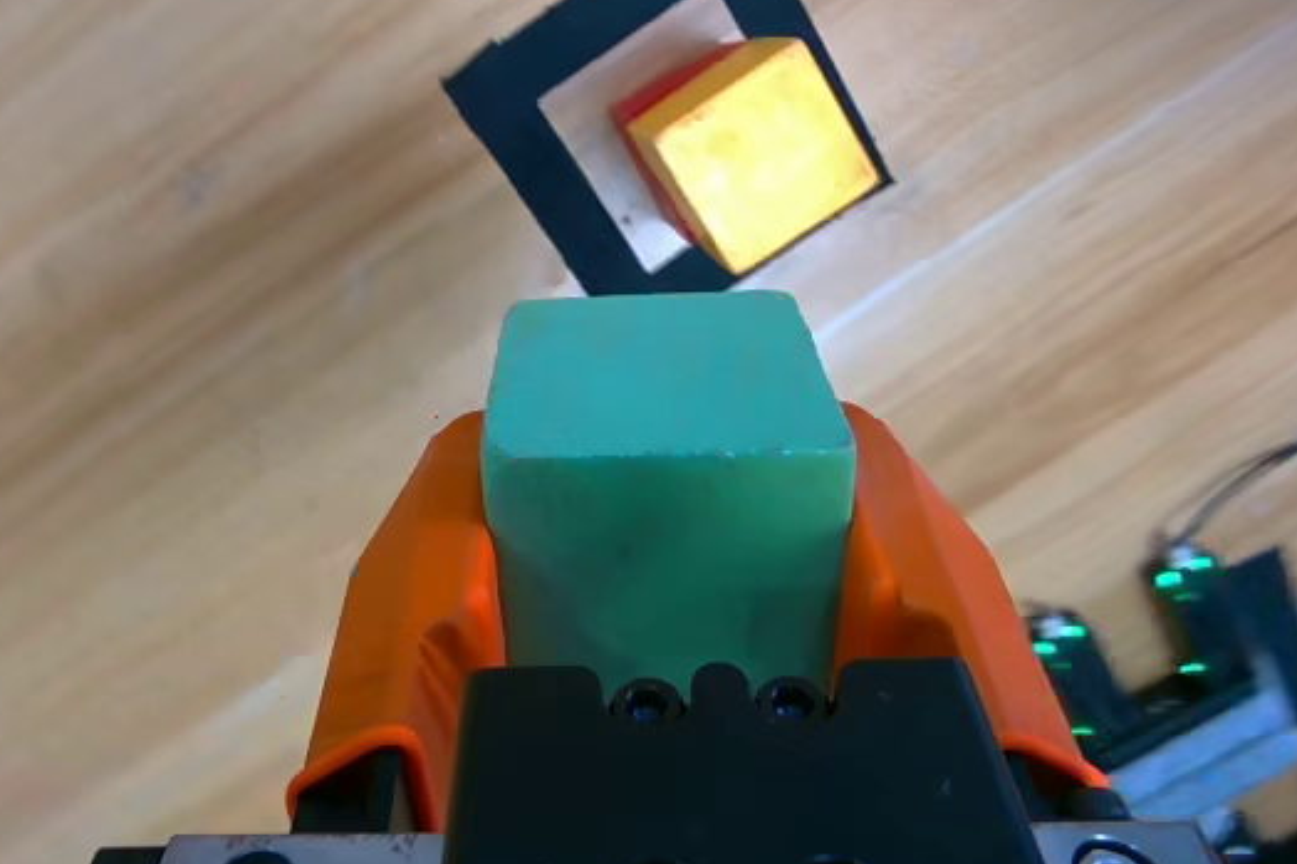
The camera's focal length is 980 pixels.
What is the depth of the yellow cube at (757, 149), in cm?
21.8
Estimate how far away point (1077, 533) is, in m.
0.353
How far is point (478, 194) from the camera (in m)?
0.295
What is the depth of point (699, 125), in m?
0.217
